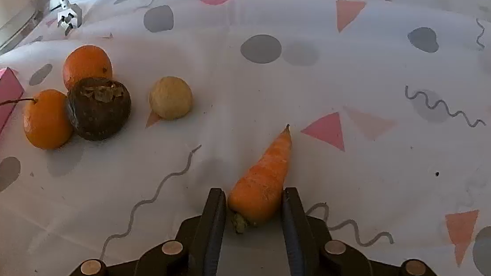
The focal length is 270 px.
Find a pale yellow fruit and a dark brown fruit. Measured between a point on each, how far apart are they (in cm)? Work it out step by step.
Pale yellow fruit: at (171, 96), depth ≈ 15.0 cm
Dark brown fruit: at (98, 105), depth ≈ 14.2 cm
Gap across the image ≈ 4.5 cm
Depth gap = 15.0 − 14.2 = 0.8 cm
Straight-line distance = √(gap across the image² + depth gap²) = √(4.5² + 0.8²) = 4.6 cm
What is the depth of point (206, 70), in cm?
18.6
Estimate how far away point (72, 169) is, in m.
0.138
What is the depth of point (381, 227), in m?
0.108
